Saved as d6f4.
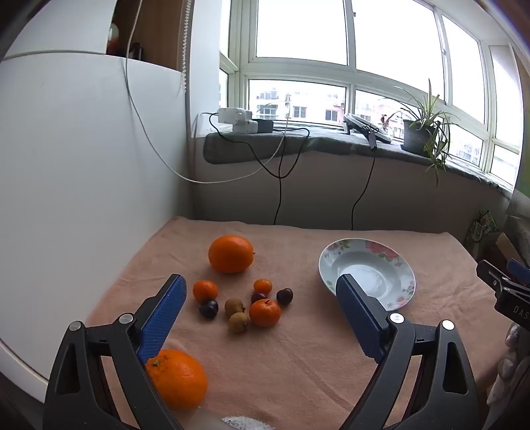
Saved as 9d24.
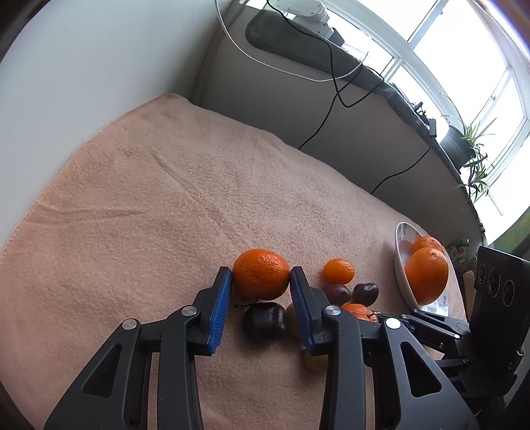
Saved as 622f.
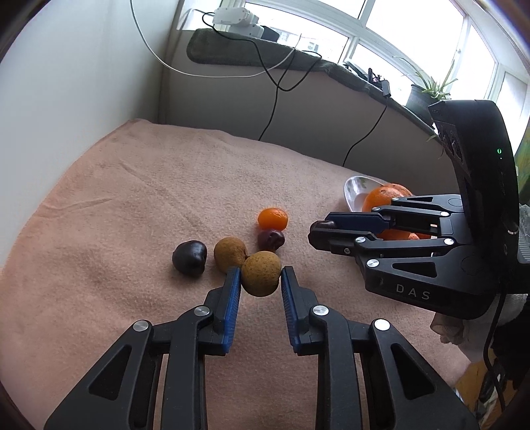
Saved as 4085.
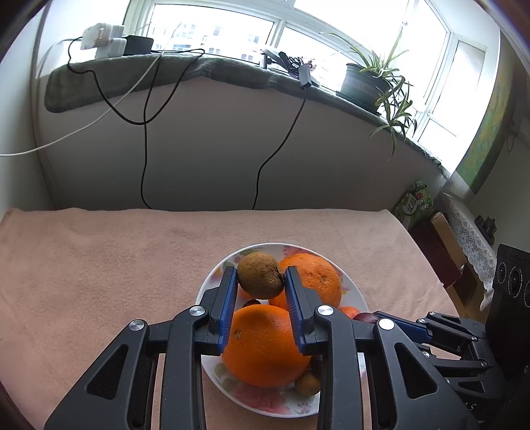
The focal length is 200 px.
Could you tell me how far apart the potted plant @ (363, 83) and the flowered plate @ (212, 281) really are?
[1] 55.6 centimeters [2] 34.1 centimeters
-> 1
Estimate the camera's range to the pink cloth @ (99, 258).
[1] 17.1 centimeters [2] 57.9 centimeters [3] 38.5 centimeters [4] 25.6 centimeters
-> 1
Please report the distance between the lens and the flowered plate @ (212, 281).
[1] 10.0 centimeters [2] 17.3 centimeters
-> 2
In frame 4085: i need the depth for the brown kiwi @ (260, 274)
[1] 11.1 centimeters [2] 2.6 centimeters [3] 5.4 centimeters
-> 1
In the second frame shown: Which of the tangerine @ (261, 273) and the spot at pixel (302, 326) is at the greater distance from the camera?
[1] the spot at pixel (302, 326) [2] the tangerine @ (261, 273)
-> 2
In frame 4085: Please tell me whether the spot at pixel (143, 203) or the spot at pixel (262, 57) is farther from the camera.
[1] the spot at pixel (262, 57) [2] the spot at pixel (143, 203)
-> 1
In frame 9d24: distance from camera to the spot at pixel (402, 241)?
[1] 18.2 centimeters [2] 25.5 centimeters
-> 2
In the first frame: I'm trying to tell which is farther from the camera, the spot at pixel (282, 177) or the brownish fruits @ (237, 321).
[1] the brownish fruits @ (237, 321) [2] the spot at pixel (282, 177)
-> 2
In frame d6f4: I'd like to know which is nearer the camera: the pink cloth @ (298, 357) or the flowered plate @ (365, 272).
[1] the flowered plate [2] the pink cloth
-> 2
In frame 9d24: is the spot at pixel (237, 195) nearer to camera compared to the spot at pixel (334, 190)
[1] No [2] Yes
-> 2
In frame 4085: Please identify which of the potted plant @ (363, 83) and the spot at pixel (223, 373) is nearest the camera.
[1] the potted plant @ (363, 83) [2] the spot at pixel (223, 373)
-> 2
